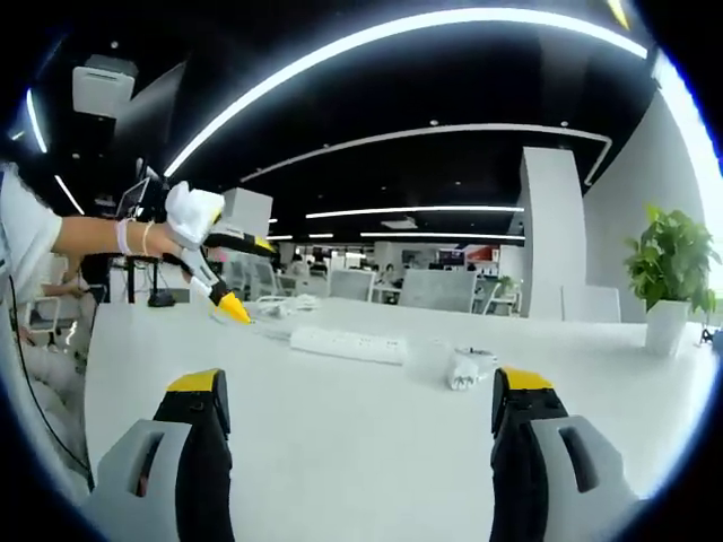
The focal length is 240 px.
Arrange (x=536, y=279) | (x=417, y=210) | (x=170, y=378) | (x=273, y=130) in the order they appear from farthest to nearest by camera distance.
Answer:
(x=417, y=210), (x=273, y=130), (x=536, y=279), (x=170, y=378)

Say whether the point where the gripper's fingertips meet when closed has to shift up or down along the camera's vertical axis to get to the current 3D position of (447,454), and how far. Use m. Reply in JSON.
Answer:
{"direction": "down", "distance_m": 0.101}

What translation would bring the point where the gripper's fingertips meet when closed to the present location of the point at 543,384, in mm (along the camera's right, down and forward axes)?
(69, -5, -56)

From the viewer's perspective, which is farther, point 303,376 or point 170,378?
point 303,376

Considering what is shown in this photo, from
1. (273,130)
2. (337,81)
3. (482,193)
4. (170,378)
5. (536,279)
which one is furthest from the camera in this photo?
(482,193)

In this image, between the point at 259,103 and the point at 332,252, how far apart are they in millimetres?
3437

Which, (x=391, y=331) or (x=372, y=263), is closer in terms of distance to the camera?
(x=391, y=331)

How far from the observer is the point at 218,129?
7.811 feet

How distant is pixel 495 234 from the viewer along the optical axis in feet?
13.77

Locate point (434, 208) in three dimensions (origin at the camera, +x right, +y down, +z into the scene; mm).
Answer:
(1468, -1194, 4422)

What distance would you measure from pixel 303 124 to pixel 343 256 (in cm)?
294.3

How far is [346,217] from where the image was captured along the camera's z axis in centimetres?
509.2

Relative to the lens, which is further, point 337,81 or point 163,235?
point 337,81

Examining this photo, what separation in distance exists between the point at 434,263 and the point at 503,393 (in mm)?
4889

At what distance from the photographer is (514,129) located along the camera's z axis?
74.26 inches

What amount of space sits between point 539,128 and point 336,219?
4276 millimetres

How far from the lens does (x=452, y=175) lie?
339.4cm

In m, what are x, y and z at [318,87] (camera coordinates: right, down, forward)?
(-0.434, -1.905, 1.944)

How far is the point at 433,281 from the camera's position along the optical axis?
1.36 m

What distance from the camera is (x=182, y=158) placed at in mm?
2808

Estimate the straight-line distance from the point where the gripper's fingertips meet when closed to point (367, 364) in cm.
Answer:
25.7

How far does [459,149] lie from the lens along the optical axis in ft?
8.85

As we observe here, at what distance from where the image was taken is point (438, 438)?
170mm

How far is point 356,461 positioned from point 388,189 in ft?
14.88

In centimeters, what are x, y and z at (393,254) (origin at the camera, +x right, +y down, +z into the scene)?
(71.1, -30.3, 493.5)

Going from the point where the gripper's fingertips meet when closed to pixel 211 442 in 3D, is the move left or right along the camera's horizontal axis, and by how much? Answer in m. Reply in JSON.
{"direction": "left", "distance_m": 0.061}

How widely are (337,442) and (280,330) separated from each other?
1.270 feet
